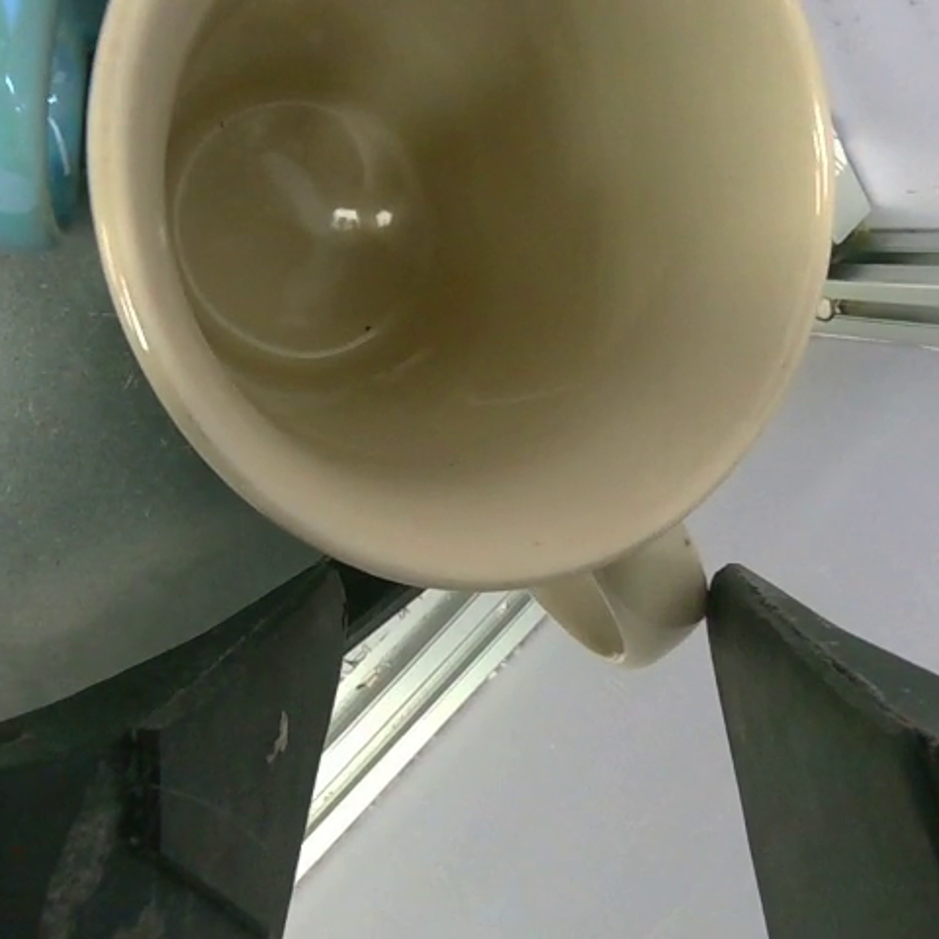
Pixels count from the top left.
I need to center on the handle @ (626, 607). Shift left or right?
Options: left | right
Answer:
right
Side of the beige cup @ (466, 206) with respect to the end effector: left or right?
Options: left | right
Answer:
left
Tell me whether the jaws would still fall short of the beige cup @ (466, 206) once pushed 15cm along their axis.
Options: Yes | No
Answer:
No
